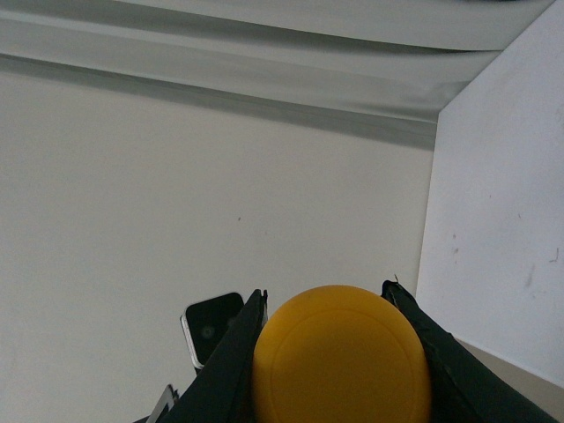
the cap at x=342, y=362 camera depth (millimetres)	70
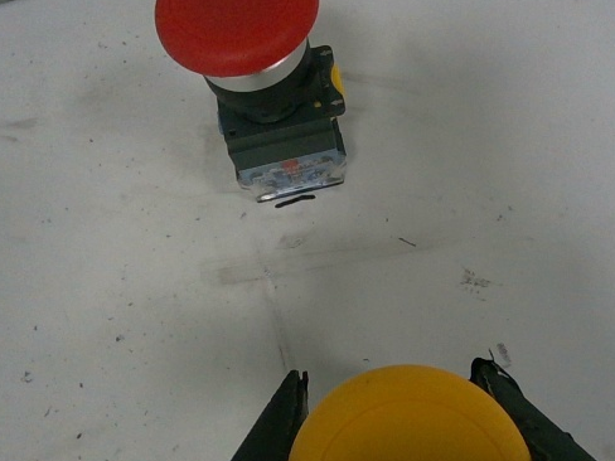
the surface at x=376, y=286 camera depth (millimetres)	167
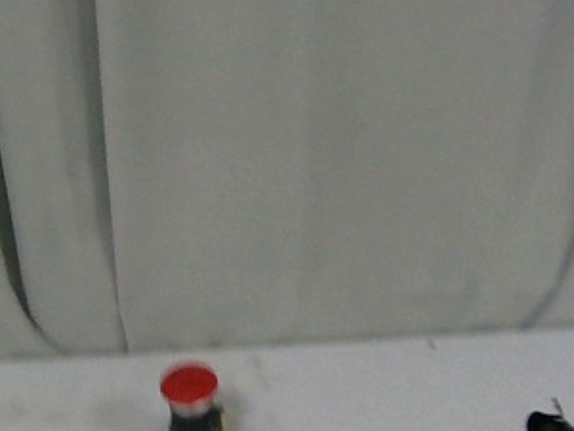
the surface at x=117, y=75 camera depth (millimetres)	446
